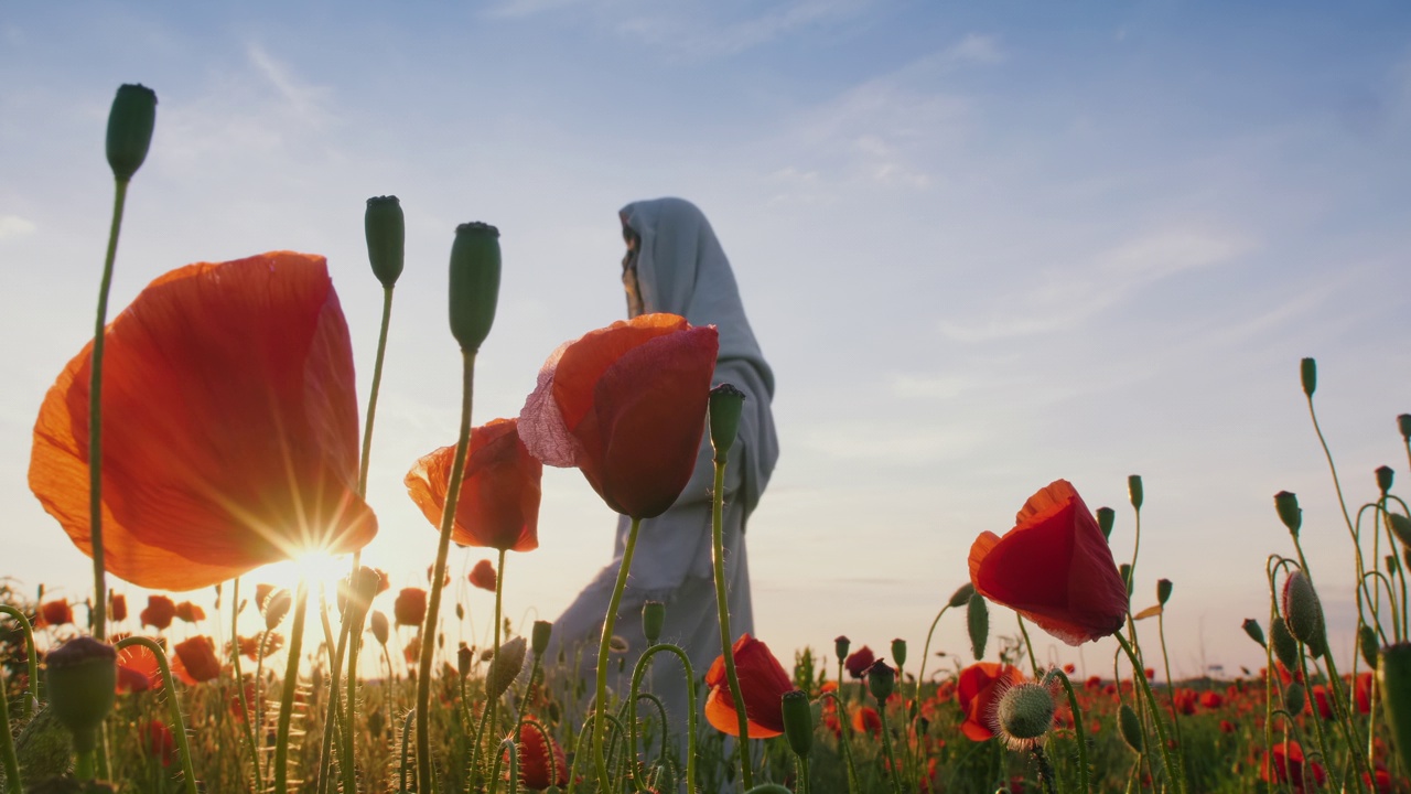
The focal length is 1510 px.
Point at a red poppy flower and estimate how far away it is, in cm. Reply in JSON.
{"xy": [213, 427], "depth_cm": 25.0}
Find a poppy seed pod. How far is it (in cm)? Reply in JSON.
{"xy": [474, 282], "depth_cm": 23.4}
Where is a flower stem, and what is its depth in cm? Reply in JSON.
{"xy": [604, 660], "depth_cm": 29.2}
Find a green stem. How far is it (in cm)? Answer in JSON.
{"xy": [97, 430], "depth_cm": 20.7}
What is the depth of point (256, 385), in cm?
25.0
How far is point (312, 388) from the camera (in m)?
0.248
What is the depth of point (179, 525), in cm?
25.5
